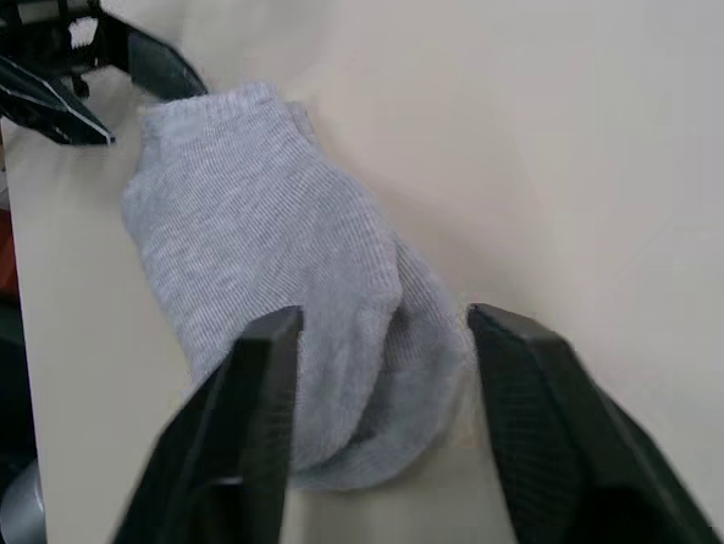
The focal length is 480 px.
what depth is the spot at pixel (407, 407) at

It's about 0.114 meters away.

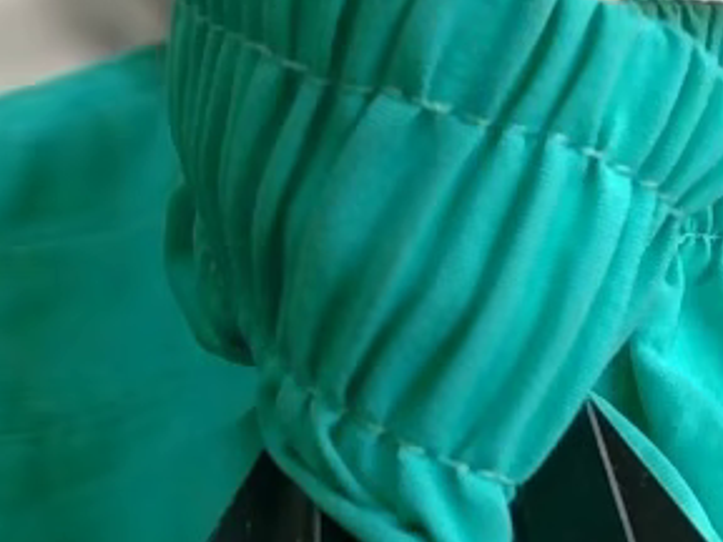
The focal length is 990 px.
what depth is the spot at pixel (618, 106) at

It's about 0.061 meters away.

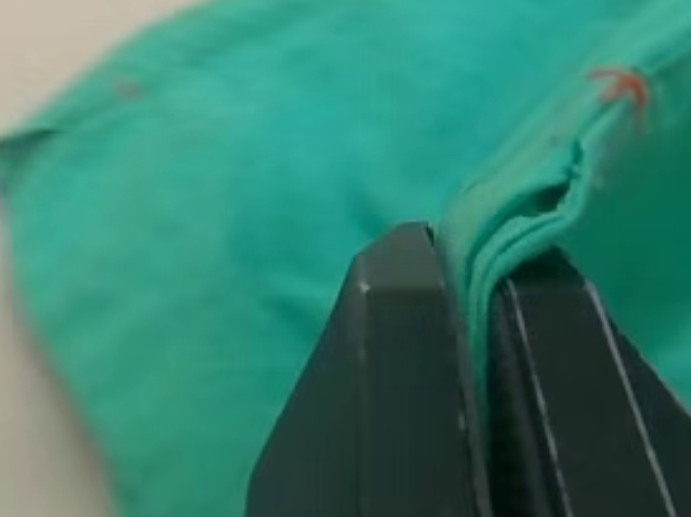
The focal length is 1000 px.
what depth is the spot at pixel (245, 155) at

It's about 0.234 meters away.

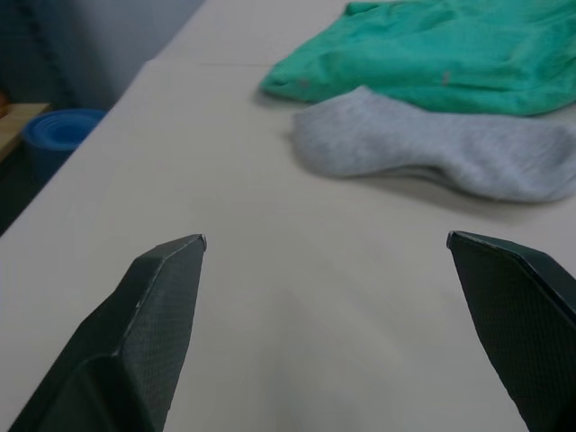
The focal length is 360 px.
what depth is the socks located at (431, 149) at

It's about 0.229 meters away.

